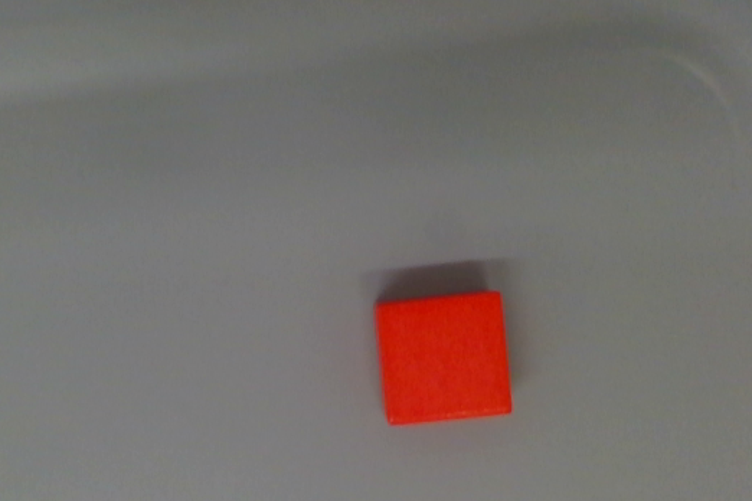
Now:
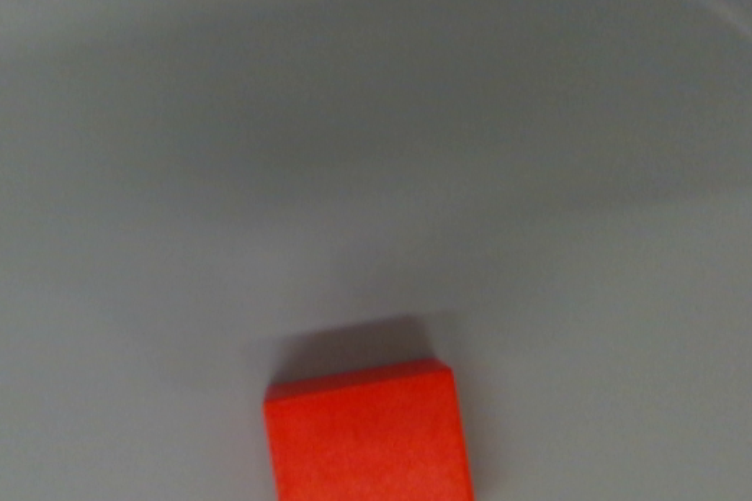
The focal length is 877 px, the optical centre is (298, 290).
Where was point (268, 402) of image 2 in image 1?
[378, 306]
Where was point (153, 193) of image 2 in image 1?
[308, 170]
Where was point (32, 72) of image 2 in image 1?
[235, 87]
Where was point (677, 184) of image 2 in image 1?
[659, 183]
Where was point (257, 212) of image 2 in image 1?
[375, 186]
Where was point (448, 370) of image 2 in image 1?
[498, 294]
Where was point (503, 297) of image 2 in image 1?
[537, 252]
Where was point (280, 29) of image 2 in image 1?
[399, 67]
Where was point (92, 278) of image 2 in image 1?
[265, 223]
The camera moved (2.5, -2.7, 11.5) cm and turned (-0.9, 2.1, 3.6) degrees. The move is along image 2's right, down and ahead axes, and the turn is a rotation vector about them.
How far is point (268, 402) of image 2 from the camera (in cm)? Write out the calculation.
Match in image 1: (378, 306)
Lens distortion: small
Corrected for the turn = (378, 306) rotated by (0.9, -2.1, -3.6) degrees = (346, 288)
Shift in y = 288 - 402 = -114 px
Pixels from centre = 288 - 290 = -2 px
Depth = (focal length × move down - pixels from centre × move ahead) / shift = (877 × (-2.7) - (-2) × 11.5) / (-114) = (-2367.9 - (-23)) / (-114) = -2344.9 / (-114) = 20.6 cm
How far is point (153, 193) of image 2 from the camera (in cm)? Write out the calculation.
Match in image 1: (308, 170)
Lens distortion: small
Corrected for the turn = (308, 170) rotated by (0.9, -2.1, -3.6) degrees = (268, 157)
Shift in x = 268 - 153 = 115 px
Pixels from centre = 268 - 298 = -30 px
Depth = (focal length × move right - pixels from centre × move ahead) / shift = (877 × 2.5 - (-30) × 11.5) / 115 = (2192.5 - (-345)) / 115 = 2537.5 / 115 = 22.1 cm
